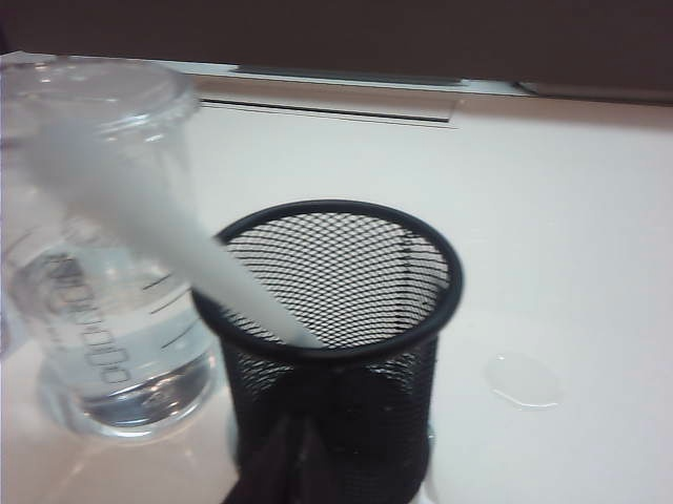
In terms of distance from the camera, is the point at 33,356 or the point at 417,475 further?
the point at 33,356

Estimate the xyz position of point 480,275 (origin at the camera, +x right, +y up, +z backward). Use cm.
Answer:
(9.2, -1.7, -31.9)

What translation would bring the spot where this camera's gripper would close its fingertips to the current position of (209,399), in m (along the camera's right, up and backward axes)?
(-0.055, -0.035, -0.136)

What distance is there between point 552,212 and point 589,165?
0.119m

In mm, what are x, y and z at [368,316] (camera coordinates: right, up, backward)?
(12, -30, -213)

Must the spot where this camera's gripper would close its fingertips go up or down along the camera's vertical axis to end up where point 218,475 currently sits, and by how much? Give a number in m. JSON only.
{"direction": "down", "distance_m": 0.057}

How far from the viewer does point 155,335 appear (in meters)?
0.187

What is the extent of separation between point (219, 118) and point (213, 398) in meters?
0.447

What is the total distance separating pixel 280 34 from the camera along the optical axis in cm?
71.1

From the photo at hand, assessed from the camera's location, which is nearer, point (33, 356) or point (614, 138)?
point (33, 356)

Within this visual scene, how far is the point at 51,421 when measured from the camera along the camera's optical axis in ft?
0.734

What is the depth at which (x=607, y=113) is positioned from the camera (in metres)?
0.602

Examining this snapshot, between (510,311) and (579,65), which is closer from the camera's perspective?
(510,311)

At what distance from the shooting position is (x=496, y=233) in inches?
14.30

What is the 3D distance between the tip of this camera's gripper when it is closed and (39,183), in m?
0.104

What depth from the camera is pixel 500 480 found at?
198 millimetres

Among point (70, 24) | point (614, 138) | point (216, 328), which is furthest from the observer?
point (70, 24)

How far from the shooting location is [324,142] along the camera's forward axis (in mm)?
530

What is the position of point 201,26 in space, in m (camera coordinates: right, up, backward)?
(-0.217, 0.344, -0.738)

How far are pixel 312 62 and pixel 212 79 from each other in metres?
0.167

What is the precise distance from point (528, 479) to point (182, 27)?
2.539 feet

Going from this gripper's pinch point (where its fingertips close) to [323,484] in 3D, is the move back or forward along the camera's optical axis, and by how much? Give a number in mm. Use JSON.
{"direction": "back", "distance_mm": 17}

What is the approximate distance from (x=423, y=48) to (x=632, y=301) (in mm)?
493

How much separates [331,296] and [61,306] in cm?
10.4

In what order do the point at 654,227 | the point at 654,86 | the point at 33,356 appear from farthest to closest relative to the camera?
the point at 654,86
the point at 654,227
the point at 33,356

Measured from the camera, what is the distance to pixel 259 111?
0.620 meters

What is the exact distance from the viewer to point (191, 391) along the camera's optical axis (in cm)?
22.1
